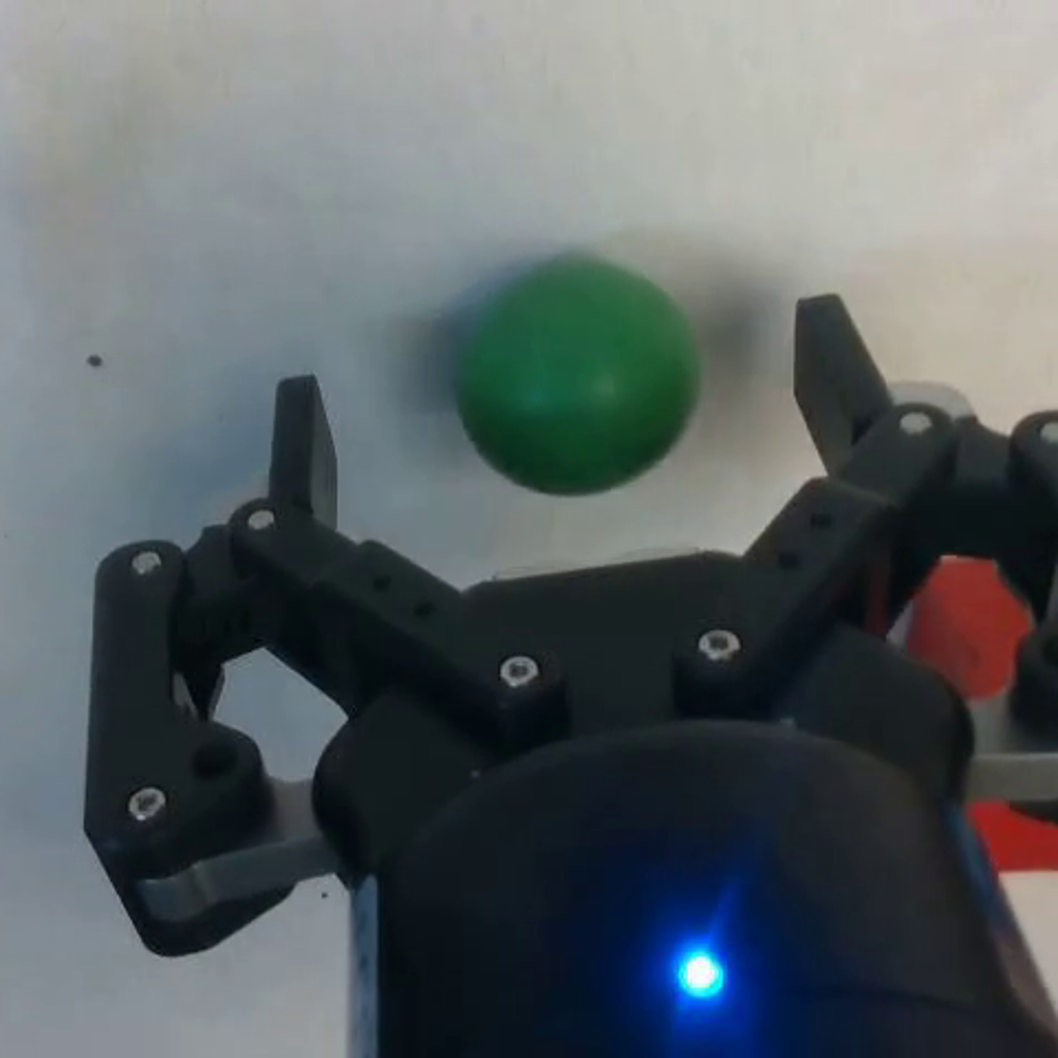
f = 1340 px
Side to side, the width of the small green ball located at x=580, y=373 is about 4cm.
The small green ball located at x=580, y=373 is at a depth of 23cm.
